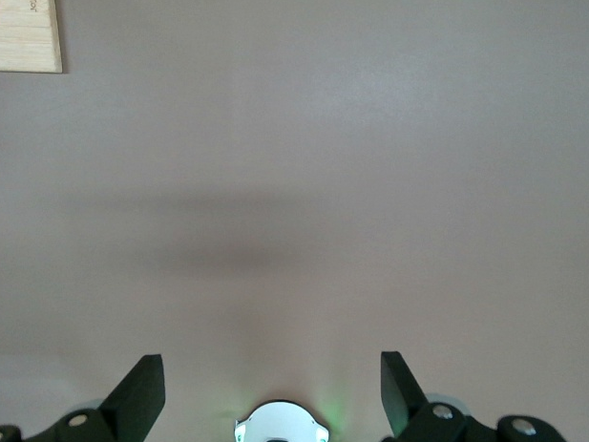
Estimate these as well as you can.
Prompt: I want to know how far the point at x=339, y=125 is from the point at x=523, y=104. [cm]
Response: Approximately 29.3 centimetres.

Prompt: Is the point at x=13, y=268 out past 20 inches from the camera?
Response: Yes.

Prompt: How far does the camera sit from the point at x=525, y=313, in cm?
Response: Depth: 66.2 centimetres.

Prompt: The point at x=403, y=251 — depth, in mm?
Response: About 646 millimetres.

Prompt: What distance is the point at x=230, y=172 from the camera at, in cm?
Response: I'd say 62.6 centimetres.

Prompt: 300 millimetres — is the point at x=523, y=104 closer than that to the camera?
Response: No.

